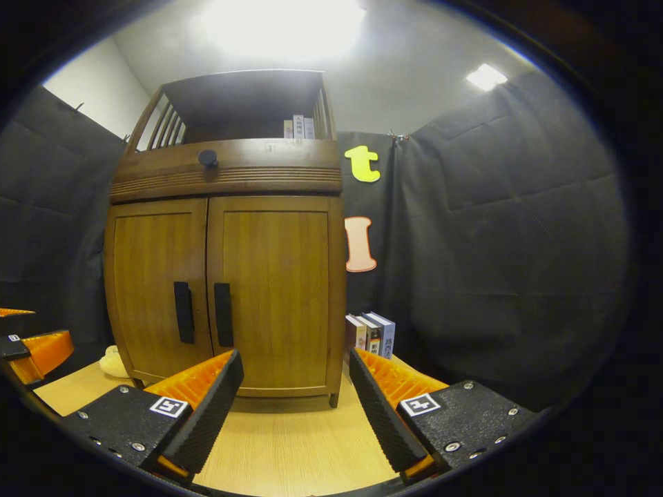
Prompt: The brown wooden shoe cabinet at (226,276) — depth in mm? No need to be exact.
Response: 397 mm.

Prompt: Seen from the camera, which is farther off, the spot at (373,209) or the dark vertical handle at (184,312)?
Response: The spot at (373,209).

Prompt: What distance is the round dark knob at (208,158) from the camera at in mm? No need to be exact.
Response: 363 mm.

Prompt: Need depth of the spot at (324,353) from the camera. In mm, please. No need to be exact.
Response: 447 mm.

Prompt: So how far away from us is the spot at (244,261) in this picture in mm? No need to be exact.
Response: 407 mm.

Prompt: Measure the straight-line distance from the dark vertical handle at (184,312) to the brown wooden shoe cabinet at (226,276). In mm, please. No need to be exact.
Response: 123 mm.

